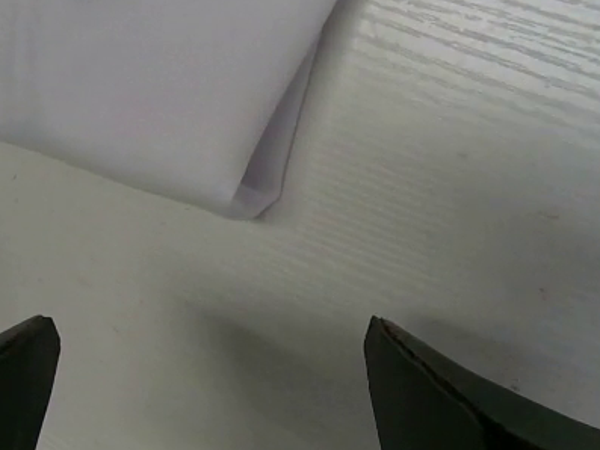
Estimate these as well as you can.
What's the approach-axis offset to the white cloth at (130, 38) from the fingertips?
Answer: 112 millimeters ahead.
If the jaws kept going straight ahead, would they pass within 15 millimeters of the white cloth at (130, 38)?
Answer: no
